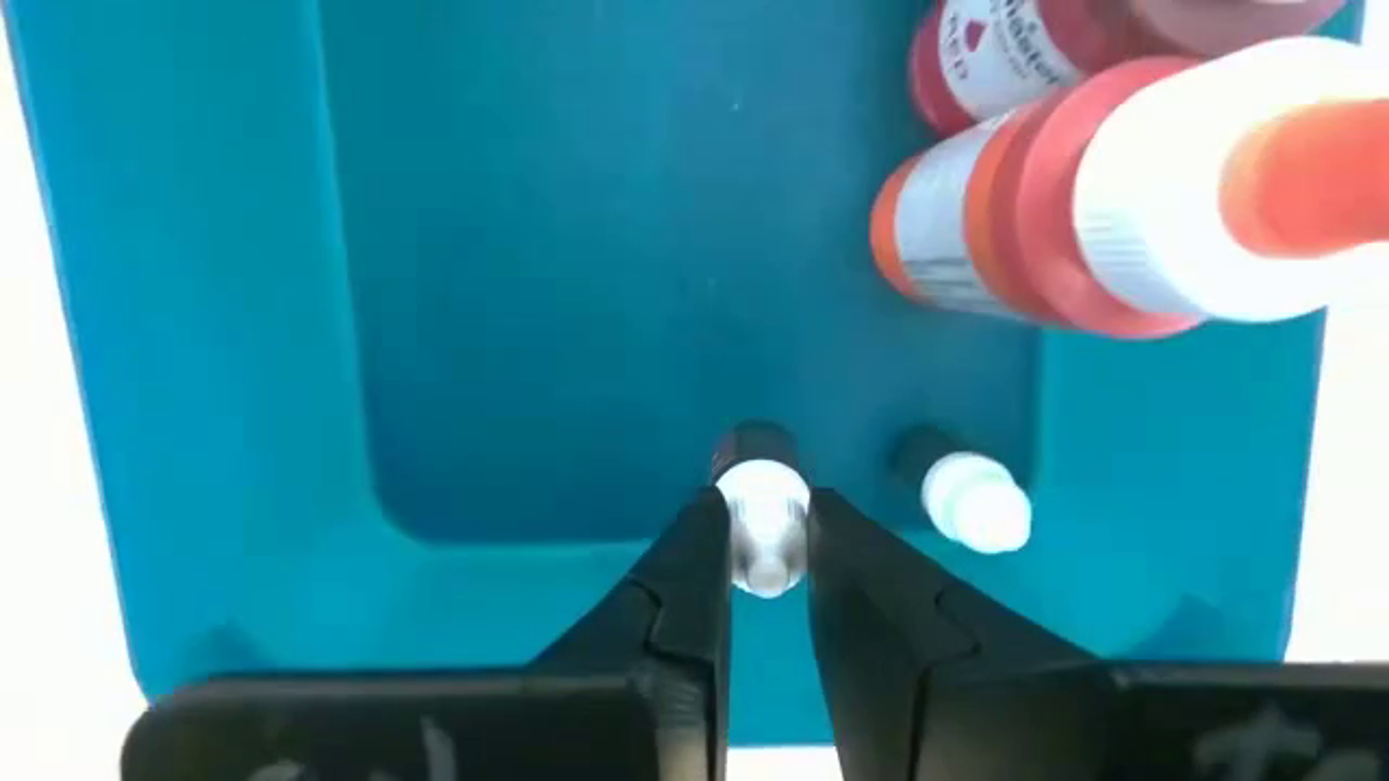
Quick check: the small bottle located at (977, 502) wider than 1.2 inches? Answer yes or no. No
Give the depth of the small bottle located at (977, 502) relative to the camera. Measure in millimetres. I'd say 134 millimetres.
